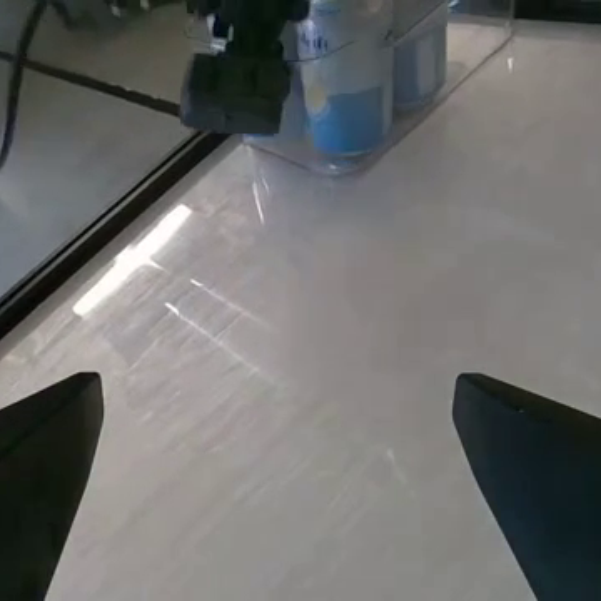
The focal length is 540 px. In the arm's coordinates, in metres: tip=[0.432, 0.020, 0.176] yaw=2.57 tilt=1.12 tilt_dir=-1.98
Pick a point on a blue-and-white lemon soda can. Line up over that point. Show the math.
Blue-and-white lemon soda can: pixel (346, 27)
Going straight down, the gripper lands: below the image
Error right in the image ~ 0.044 m
Error up in the image ~ 0.304 m
Image right, in the arm's axes = (cos(yaw), sin(yaw)) = (cos(2.57), sin(2.57)) = (-0.841, 0.541)
Image up, in the arm's axes = (-sin(yaw), cos(yaw)) = (-0.541, -0.841)
Move = error right * image right + error up * image up = 0.044 * (-0.841, 0.541) + 0.304 * (-0.541, -0.841) = (-0.201, -0.232) m
Goal = tip + move = (0.432, 0.020) + (-0.201, -0.232) = (0.231, -0.212) m
Length of the move = sqrt((-0.201)**2 + (-0.232)**2) = 0.307 m
Already lined up (within 0.02 m)? 0.307 >= 0.02, so no
